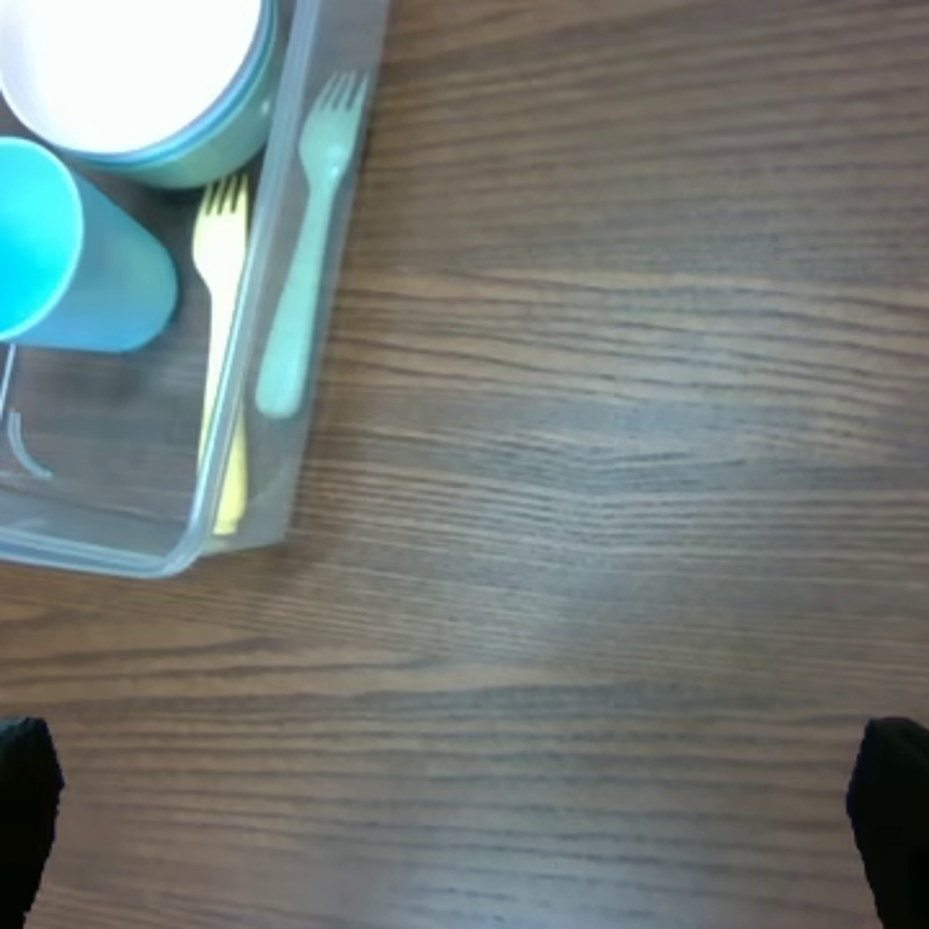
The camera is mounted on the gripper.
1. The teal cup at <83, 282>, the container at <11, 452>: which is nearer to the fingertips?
the teal cup
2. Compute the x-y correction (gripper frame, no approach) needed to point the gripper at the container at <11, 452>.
left: 208 mm, down: 91 mm
